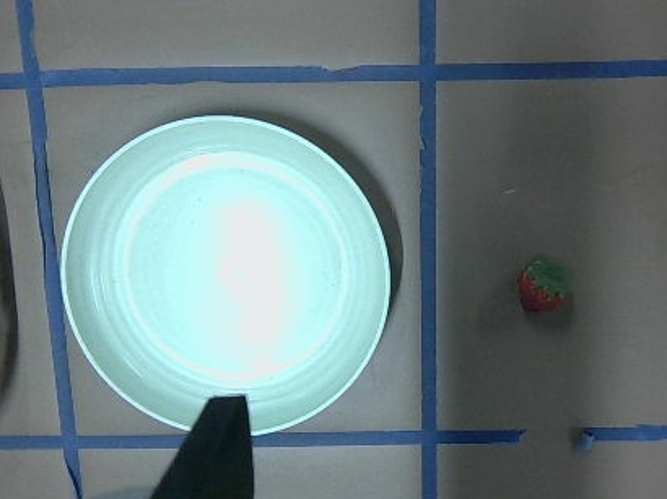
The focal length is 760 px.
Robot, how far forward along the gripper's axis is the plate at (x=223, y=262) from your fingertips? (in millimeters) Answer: about 307 millimeters
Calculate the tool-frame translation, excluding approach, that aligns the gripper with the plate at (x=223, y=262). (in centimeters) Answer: left 14.2 centimeters, then down 4.5 centimeters
